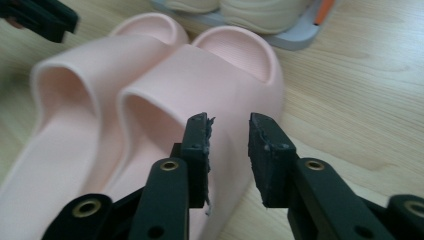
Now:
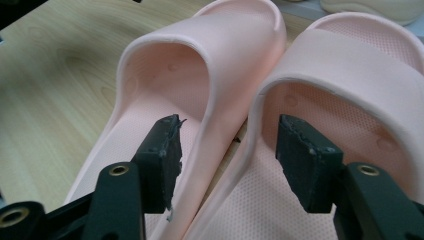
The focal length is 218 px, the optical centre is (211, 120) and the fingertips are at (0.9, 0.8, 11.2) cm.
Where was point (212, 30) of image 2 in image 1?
[97, 56]
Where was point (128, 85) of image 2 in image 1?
[47, 99]
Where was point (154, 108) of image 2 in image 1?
[78, 117]
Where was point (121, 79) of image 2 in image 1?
[38, 97]
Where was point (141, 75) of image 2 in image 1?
[59, 90]
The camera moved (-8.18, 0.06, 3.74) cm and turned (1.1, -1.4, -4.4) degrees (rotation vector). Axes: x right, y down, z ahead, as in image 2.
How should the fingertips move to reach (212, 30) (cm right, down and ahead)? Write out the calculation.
Same point in image 1: (97, 56)
Lens distortion: small
Corrected for the turn = (97, 56) rotated by (-1.1, 1.4, 4.4) degrees = (109, 53)
Disparity in x = 109 - 212 = -103 px
Pixels from centre = 109 - 211 = -102 px
Depth = (focal length * move right - pixels from centre * move ahead) / disparity = (218 * (-8.18) - (-102) * 3.74) / (-103) = (-1783.24 - (-381.48)) / (-103) = -1401.76 / (-103) = 13.6 cm
Right of the camera = (x - centre x) * depth / focal length = (212 - 211) * 13.6 / 218 = 0.1 cm
Down from the camera = (y - centre y) * depth / focal length = (30 - 120) * 13.6 / 218 = -5.6 cm
From the fingertips = (right, down, depth) - fingertips = (0.1, -5.6, 13.6) - (0.9, 0.8, 11.2) = (-0.8, -6.4, 2.4) cm
Would the fingertips close on that exact spot? no
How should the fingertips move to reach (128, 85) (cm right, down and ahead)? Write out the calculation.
Same point in image 1: (47, 99)
Lens distortion: small
Corrected for the turn = (47, 99) rotated by (-1.1, 1.4, 4.4) degrees = (57, 91)
Disparity in x = 57 - 128 = -71 px
Pixels from centre = 57 - 211 = -154 px
Depth = (focal length * move right - pixels from centre * move ahead) / disparity = (218 * (-8.18) - (-154) * 3.74) / (-71) = (-1783.24 - (-575.96)) / (-71) = -1207.28 / (-71) = 17.0 cm
Right of the camera = (x - centre x) * depth / focal length = (128 - 211) * 17.0 / 218 = -6.5 cm
Down from the camera = (y - centre y) * depth / focal length = (85 - 120) * 17.0 / 218 = -2.7 cm
From the fingertips = (right, down, depth) - fingertips = (-6.5, -2.7, 17.0) - (0.9, 0.8, 11.2) = (-7.4, -3.5, 5.8) cm
Would the fingertips close on that exact spot? no
